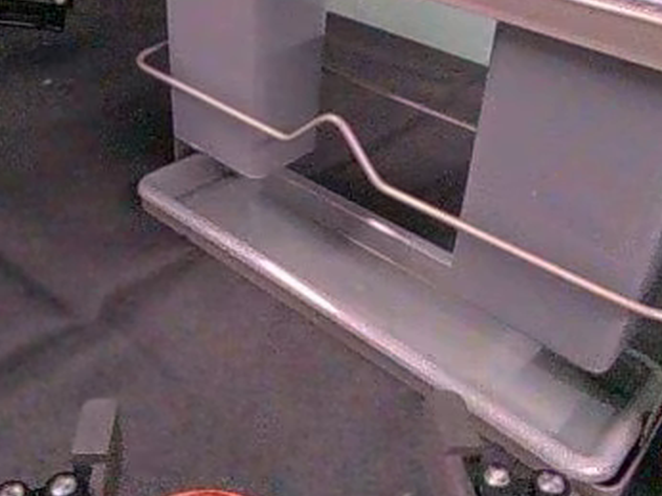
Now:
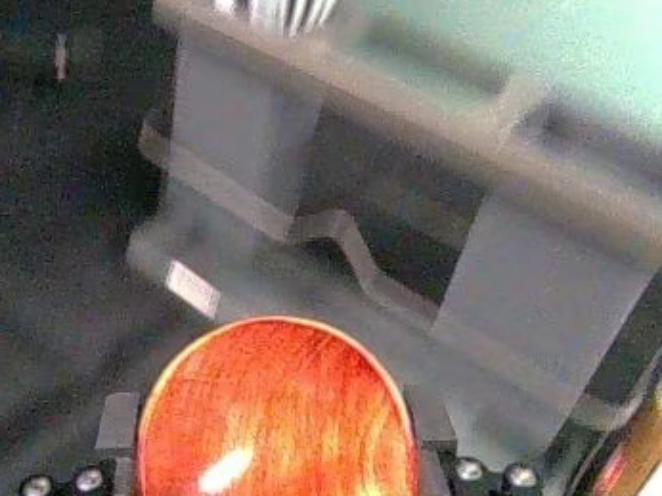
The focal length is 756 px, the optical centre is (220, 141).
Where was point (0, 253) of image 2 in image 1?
[11, 202]
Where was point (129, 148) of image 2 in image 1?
[158, 101]
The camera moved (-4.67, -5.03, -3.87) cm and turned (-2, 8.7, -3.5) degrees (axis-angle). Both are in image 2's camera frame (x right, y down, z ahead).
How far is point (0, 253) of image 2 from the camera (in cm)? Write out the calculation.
In image 1: (11, 202)
Lens distortion: small
With the camera's turn undone = (11, 202) rotated by (2, -8.7, 3.5) degrees = (-121, 161)
Disparity in x = -121 - 0 = -121 px
Pixels from centre = -121 - 220 = -341 px
Depth = (focal length · move right - pixels from centre · move ahead) / disparity = (756 · (-4.67) - (-341) · (-3.87)) / (-121) = (-3530.52 - 1319.67) / (-121) = -4850.19 / (-121) = 40.1 cm
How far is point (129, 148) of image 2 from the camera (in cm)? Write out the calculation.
In image 1: (158, 101)
Lens distortion: small
With the camera's turn undone = (158, 101) rotated by (2, -8.7, 3.5) degrees = (43, 66)
Disparity in x = 43 - 129 = -86 px
Pixels from centre = 43 - 220 = -177 px
Depth = (focal length · move right - pixels from centre · move ahead) / disparity = (756 · (-4.67) - (-177) · (-3.87)) / (-86) = (-3530.52 - 684.99) / (-86) = -4215.51 / (-86) = 49.0 cm
